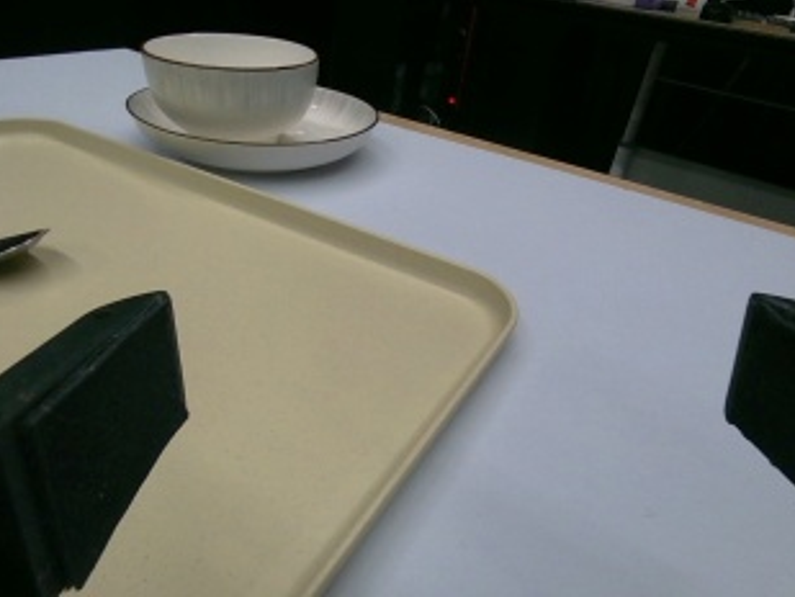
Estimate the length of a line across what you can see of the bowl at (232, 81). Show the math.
Actual span ≈ 10.3 cm
Opposite edges: (150, 87), (315, 87)
Span in the image = 315 - 150 = 165 px
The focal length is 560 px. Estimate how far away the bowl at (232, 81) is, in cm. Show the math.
Depth = focal length × actual span / span in the image = 560 × 10.3 / 165 = 35.0 cm
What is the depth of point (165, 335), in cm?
8.2
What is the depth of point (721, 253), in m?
0.352
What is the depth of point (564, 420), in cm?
20.7
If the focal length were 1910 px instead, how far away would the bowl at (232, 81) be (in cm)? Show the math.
Depth = focal length × actual span / span in the image = 1910 × 10.3 / 165 = 119.2 cm
